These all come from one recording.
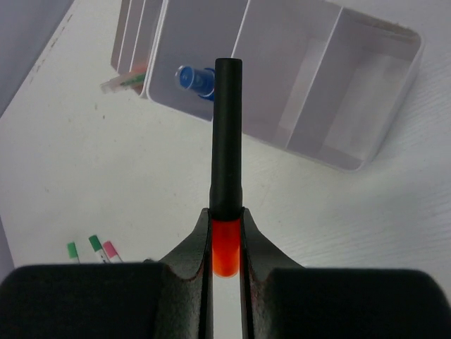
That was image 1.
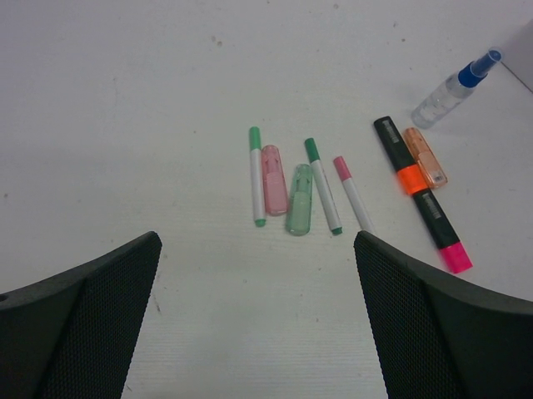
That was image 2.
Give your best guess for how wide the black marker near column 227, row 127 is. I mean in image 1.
0.013 m
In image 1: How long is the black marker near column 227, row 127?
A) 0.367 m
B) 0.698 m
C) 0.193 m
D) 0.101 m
D)
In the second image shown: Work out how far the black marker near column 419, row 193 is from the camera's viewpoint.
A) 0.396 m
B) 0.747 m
A)
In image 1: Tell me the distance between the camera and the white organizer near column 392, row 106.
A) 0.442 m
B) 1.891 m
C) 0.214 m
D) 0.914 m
C)
